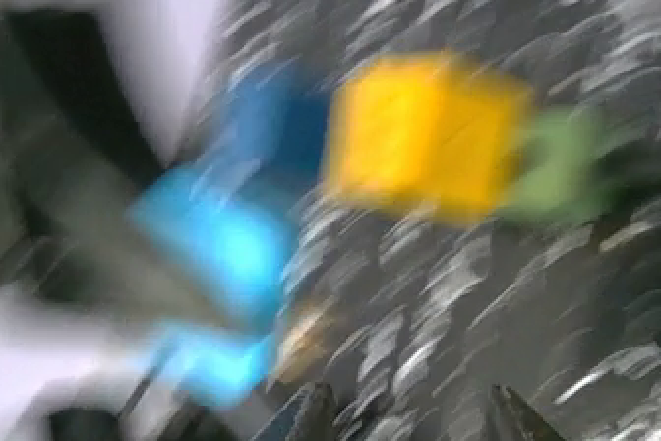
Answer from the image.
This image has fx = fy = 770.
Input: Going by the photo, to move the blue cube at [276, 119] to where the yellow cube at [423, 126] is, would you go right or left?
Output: Right
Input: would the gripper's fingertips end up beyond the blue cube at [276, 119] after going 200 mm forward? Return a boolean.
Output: False
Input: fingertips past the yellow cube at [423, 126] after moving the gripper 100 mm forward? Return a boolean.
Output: False
